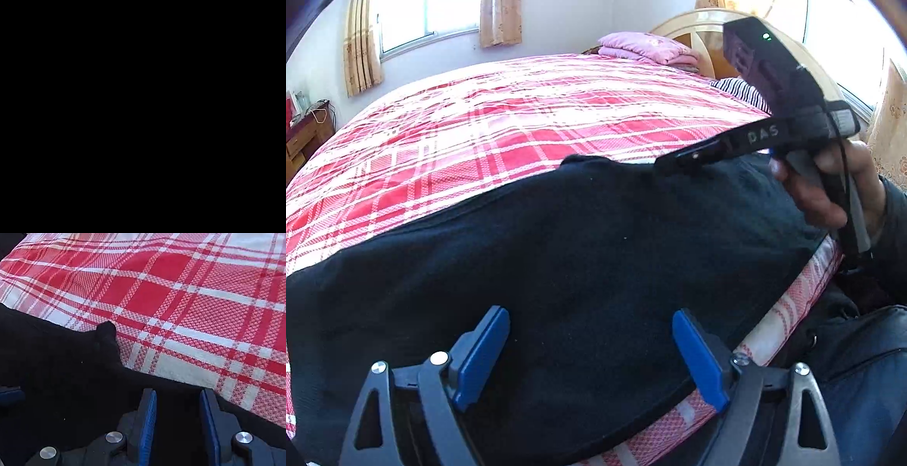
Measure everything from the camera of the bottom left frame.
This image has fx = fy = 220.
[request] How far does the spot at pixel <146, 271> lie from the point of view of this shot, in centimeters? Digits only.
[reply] 20.6
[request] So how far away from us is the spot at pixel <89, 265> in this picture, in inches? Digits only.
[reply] 10.5
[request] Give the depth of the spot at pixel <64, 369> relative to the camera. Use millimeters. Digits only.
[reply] 176
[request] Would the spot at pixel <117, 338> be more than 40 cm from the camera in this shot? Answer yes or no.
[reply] no
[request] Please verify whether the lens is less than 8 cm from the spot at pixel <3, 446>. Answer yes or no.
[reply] no
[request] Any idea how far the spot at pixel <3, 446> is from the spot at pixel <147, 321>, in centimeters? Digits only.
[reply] 20.2
